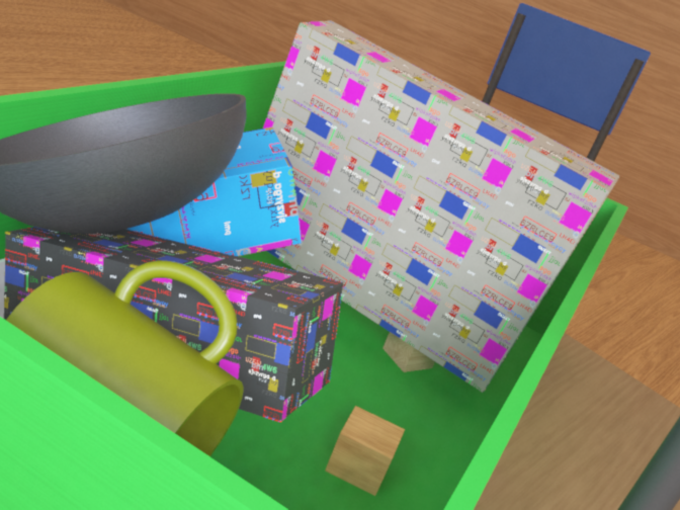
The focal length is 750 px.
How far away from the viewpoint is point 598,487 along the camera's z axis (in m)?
0.62

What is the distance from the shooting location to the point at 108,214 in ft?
1.40

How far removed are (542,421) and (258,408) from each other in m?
0.35

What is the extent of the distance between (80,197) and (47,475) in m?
0.16

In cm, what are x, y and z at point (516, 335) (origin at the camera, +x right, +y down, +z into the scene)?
(14.3, 6.5, 60.3)

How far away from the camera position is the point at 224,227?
22.55 inches

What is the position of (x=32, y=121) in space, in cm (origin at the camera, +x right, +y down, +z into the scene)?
(-22.1, -9.6, 53.7)

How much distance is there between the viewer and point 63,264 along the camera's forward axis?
0.47 m

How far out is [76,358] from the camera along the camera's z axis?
375 millimetres

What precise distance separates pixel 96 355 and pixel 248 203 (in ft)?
0.72

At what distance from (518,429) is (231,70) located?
43.8 cm

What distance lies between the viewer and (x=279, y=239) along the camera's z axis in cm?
59.2

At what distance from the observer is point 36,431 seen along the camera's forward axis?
0.31 m

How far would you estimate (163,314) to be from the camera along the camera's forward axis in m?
0.45
